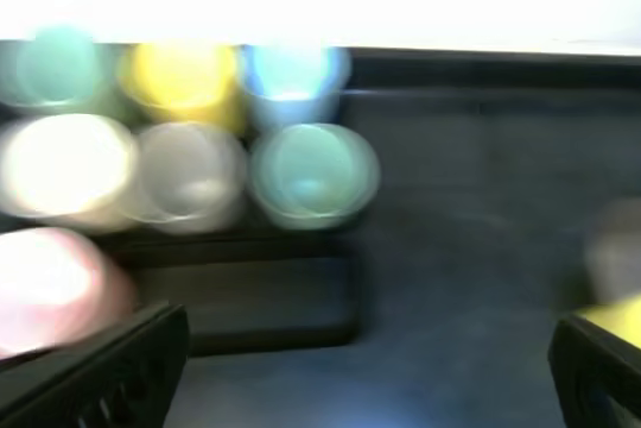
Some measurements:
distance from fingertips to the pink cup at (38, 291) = 24 centimeters
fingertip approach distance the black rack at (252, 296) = 19 centimeters
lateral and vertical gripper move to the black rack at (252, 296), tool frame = left: 10 centimeters, then down: 14 centimeters
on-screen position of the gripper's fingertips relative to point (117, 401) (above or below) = above
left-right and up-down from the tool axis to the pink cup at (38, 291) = left: 20 centimeters, then down: 8 centimeters
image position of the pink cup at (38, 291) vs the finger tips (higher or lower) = higher
